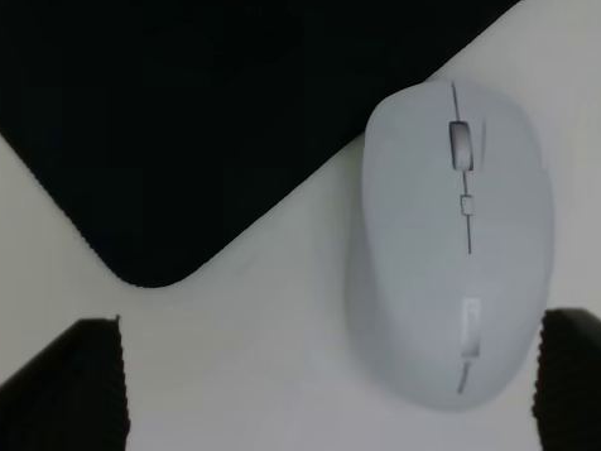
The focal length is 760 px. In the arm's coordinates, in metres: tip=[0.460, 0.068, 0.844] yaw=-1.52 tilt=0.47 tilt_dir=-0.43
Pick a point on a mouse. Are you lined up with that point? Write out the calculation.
Mouse: at (452, 243)
Spot straight below the gripper: (231, 250)
Gap right in the picture ≈ 0.061 m
Gap up in the picture ≈ 0.004 m
Picture right, in the arm's axes = (cos(yaw), sin(yaw)) = (cos(-1.52), sin(-1.52)) = (0.051, -0.999)
Picture up, in the arm's axes = (-sin(yaw), cos(yaw)) = (0.999, 0.051)
Move = gap right × picture right + gap up × picture up = 0.061 × (0.051, -0.999) + 0.004 × (0.999, 0.051) = (0.007, -0.061) m
Goal = tip + move = (0.460, 0.068) + (0.007, -0.061) = (0.467, 0.007) m
Length of the move = √(0.007² + (-0.061)²) = 0.061 m
Lined up (within 0.02 m)? 0.061 ≥ 0.02, so no
